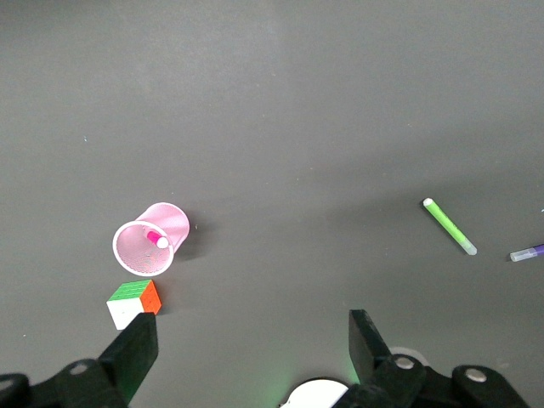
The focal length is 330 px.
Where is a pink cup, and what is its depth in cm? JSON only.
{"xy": [175, 223], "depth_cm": 52.8}
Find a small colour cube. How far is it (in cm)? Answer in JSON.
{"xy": [134, 303], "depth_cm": 55.1}
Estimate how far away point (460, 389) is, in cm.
9.3
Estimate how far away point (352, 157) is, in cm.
51.8
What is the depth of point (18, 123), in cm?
52.3
